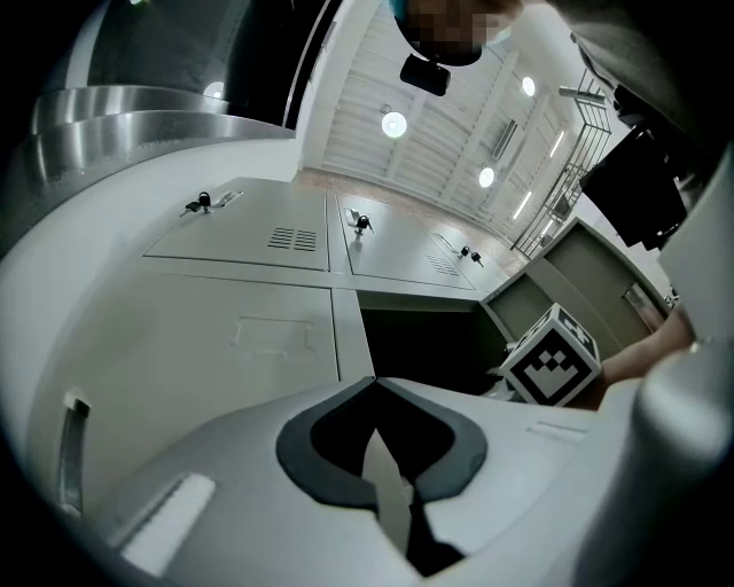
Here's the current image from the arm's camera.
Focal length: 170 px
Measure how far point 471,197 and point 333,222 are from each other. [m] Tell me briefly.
I'd say 4.75 m.
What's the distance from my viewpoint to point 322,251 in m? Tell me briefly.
Maybe 0.25 m.
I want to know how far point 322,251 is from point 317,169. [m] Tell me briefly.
Close to 3.78 m.
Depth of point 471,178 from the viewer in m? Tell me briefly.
Estimated at 3.33 m.
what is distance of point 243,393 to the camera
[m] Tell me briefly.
Approximately 0.09 m.
